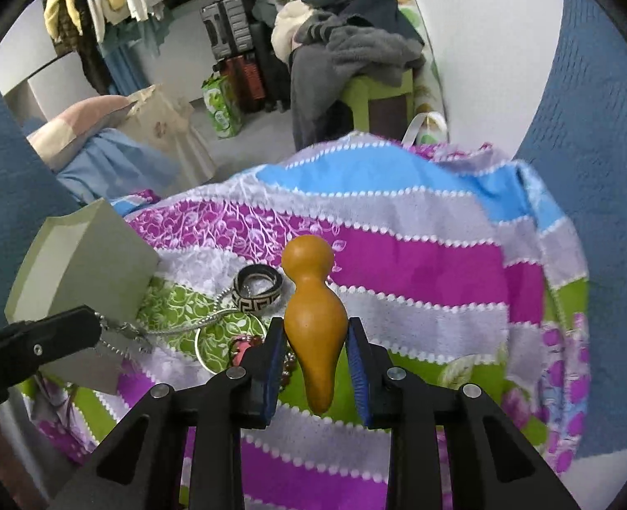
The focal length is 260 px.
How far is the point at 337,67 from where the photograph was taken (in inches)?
17.60

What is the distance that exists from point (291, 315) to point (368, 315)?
4.40 inches

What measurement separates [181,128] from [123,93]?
1.94 metres

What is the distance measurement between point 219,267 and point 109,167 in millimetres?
477

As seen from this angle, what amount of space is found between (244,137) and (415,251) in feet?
4.42

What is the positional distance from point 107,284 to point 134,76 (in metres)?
2.53

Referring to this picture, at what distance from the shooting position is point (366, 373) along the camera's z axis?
0.08 m

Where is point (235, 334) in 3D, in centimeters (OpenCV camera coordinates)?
(-6.9, 7.0, 21.1)

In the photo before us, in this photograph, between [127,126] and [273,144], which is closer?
[127,126]

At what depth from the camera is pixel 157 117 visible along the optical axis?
0.59 m

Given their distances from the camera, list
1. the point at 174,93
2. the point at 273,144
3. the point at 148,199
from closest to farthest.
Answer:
the point at 148,199
the point at 174,93
the point at 273,144

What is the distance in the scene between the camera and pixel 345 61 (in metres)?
0.43

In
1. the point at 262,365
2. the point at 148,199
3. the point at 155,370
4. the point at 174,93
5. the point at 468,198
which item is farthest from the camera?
the point at 174,93

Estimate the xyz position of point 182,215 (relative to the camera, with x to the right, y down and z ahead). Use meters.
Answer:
(-0.163, -0.050, 0.285)

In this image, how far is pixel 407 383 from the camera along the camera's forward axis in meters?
0.07

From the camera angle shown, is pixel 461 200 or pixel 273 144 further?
pixel 273 144

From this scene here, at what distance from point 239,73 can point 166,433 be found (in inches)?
67.59

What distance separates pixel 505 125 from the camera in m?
0.32

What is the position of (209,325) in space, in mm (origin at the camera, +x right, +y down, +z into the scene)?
(-97, 66, 217)

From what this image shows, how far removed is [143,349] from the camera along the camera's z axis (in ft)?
0.67

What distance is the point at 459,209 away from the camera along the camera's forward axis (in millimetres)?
229

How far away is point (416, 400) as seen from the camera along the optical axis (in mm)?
63

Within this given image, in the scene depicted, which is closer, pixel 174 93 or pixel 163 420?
pixel 163 420
